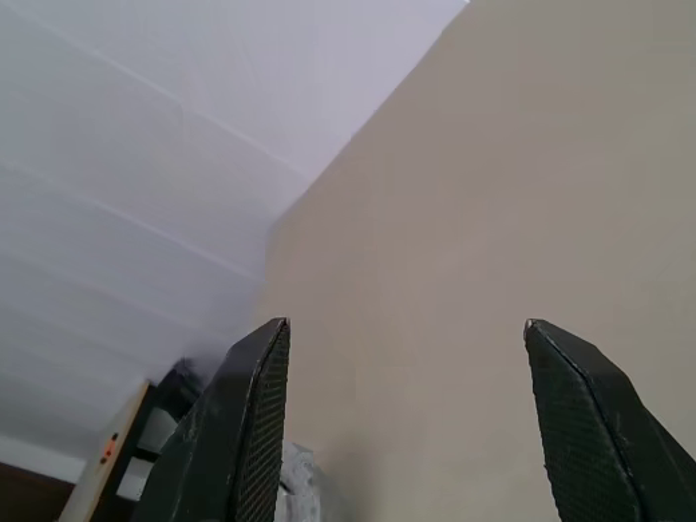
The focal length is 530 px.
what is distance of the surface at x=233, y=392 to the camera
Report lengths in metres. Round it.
0.08 metres
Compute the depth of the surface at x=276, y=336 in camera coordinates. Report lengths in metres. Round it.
0.10 metres
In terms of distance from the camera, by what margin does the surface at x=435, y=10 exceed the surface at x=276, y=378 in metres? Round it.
0.51 metres
